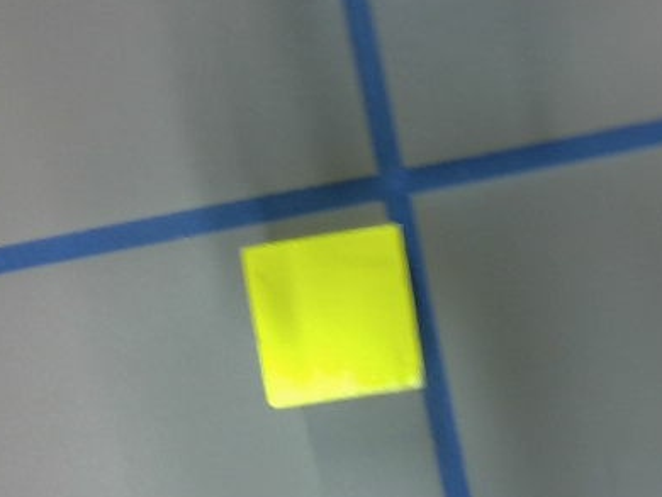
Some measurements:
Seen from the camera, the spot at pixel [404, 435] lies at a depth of 29.6 cm.
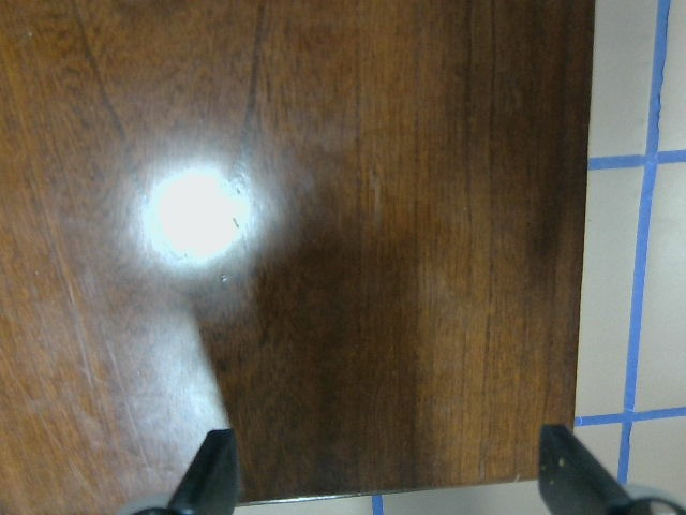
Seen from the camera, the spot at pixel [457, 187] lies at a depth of 18.9 cm.
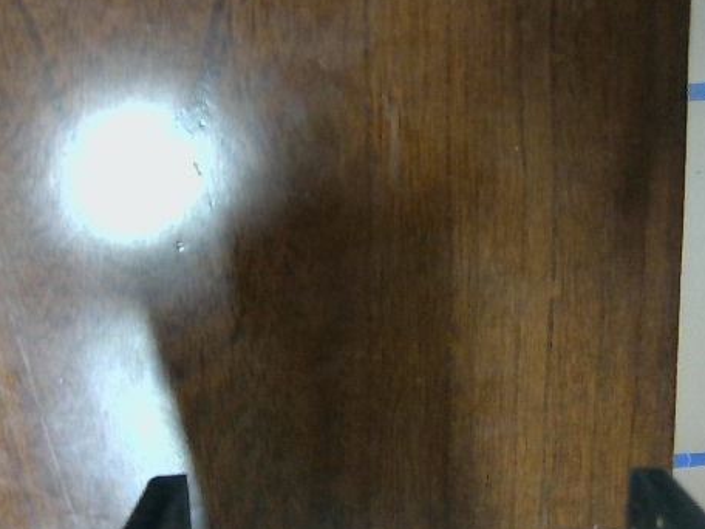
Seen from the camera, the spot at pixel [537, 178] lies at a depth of 20.0 cm.
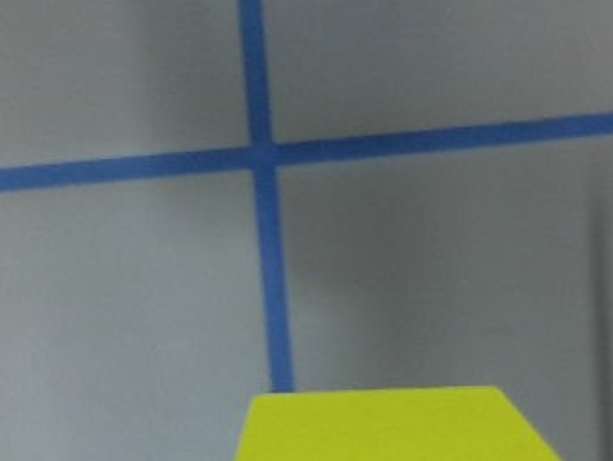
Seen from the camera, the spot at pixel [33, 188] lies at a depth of 34.9 cm.
